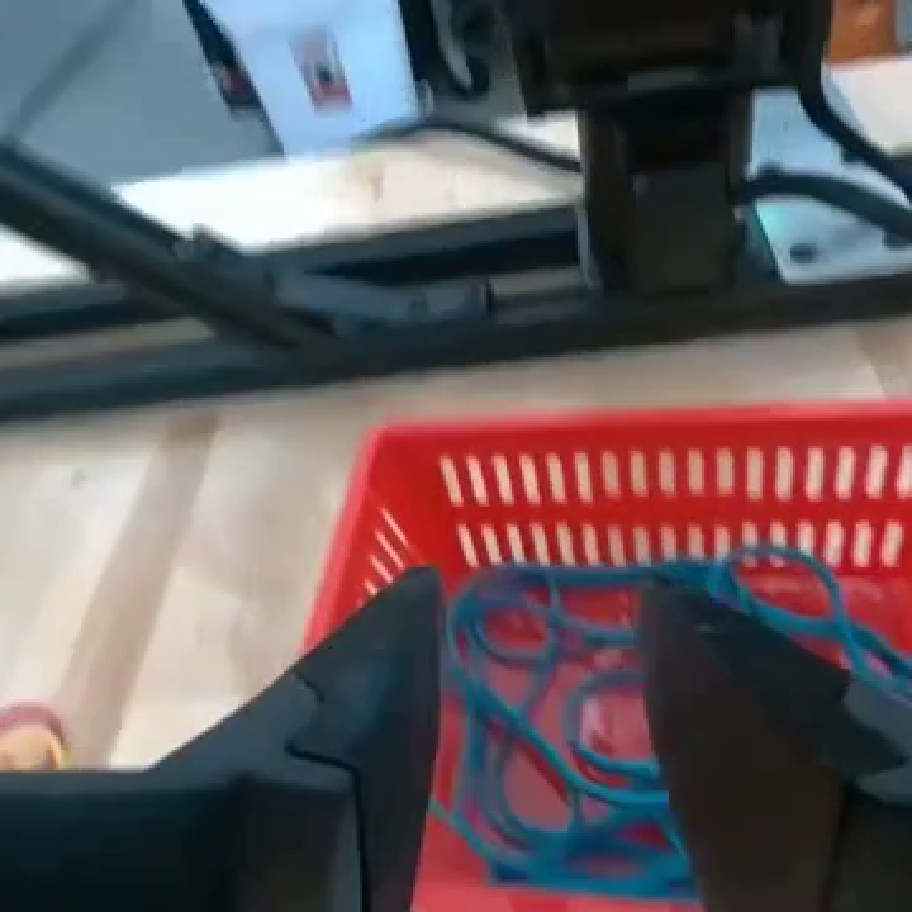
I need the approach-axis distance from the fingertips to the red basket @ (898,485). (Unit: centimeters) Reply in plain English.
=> The axial distance from the jaws to the red basket is 8.7 cm.
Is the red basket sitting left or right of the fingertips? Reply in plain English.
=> Measured against the claw, the red basket lies right.
